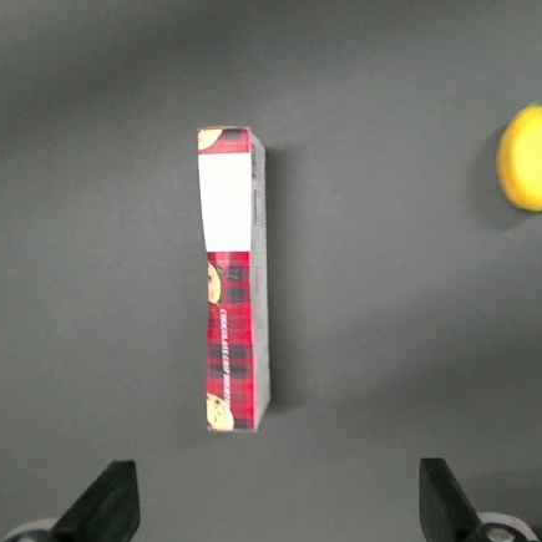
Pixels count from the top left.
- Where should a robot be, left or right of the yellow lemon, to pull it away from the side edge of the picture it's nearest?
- Left
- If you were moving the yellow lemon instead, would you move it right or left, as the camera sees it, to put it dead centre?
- Left
